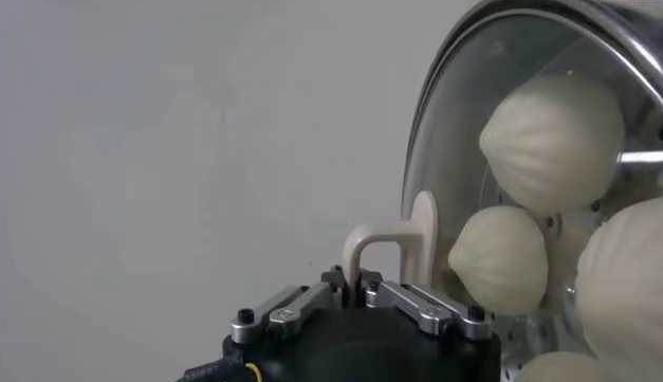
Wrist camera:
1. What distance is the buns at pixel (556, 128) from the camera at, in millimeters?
161 millimeters.
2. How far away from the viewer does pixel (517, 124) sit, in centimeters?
17.4 centimeters.
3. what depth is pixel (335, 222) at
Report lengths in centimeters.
53.4 centimeters.
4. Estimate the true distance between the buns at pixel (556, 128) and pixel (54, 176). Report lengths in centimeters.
62.2 centimeters.
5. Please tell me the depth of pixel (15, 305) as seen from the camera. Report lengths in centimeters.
52.1 centimeters.
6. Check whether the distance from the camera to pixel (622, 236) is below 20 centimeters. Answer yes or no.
Yes.
